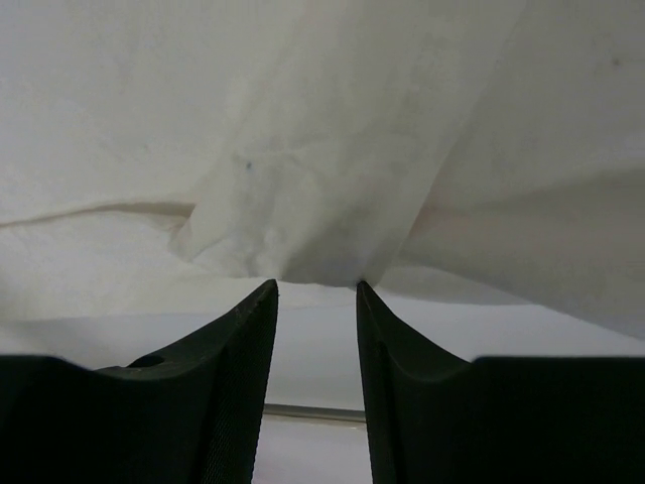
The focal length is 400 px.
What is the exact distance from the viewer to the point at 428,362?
75mm

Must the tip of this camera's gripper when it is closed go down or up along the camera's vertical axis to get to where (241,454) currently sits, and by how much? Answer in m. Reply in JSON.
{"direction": "down", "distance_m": 0.032}

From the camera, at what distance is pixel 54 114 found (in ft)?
0.564

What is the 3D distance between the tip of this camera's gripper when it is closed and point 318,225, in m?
0.026

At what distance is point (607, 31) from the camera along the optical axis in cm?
9.3

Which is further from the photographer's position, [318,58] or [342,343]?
[342,343]

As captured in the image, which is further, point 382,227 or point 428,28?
point 382,227

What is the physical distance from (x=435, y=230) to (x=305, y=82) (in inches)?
2.74

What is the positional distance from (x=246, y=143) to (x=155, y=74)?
0.131ft

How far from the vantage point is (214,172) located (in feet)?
0.539

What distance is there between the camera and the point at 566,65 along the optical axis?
0.327 feet

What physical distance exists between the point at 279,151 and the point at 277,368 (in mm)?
186

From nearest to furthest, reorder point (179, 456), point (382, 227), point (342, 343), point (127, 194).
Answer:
point (179, 456)
point (382, 227)
point (127, 194)
point (342, 343)

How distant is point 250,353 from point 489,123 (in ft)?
0.307

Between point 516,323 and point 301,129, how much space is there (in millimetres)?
123

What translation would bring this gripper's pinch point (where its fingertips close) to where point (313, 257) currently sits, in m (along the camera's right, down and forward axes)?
(-0.002, -0.011, 0.022)

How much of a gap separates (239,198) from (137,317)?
18.5 cm

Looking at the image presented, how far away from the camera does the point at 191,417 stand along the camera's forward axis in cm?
6.1

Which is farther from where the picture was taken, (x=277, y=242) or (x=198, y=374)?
(x=277, y=242)

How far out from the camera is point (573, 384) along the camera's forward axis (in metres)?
0.032

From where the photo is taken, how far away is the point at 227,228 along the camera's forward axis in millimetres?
176

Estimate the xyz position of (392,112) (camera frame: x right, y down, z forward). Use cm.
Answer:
(1.9, -3.9, 12.2)

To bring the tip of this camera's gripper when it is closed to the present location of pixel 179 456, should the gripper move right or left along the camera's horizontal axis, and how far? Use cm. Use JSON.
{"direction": "left", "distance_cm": 1.8}

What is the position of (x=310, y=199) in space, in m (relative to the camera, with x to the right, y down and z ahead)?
(-0.008, -0.015, 0.150)

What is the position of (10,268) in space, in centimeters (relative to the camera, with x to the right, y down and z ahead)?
(-25.4, 2.3, 31.0)

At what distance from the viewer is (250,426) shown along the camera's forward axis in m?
0.103

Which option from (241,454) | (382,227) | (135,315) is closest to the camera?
(241,454)
